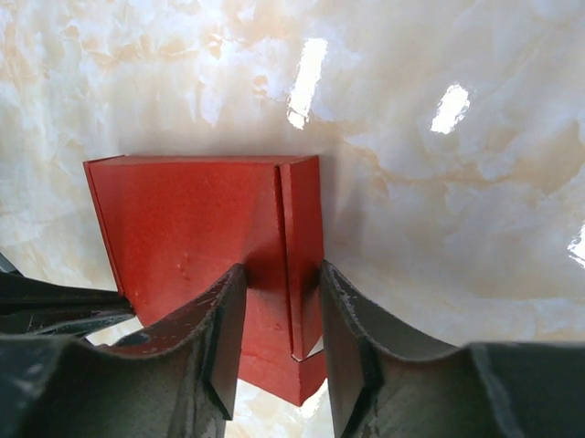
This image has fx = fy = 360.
> How much farther from the viewer is the surface at (91, 118) than the surface at (54, 308)?
A) 29 millimeters
B) 15 millimeters
A
> How much farther from the viewer is the surface at (474, 102) than the surface at (196, 418)?
A) 93 millimeters
B) 43 millimeters
B
> How much farther from the viewer is the surface at (464, 273) than the surface at (531, 123)?
A) 22 millimeters
B) 12 millimeters
A
> What's the camera depth reading for the surface at (391, 212)?
A) 478 millimeters
B) 902 millimeters
C) 134 millimeters
D) 253 millimeters
C
> Checking: how far is the surface at (474, 102) from the surface at (391, 212)?
A) 30 millimeters
B) 20 millimeters
C) 46 millimeters
D) 69 millimeters
C
> How much is the distance from the surface at (464, 273) to the surface at (91, 118)?
A) 222 millimeters
B) 417 millimeters
C) 784 millimeters
D) 118 millimeters
A
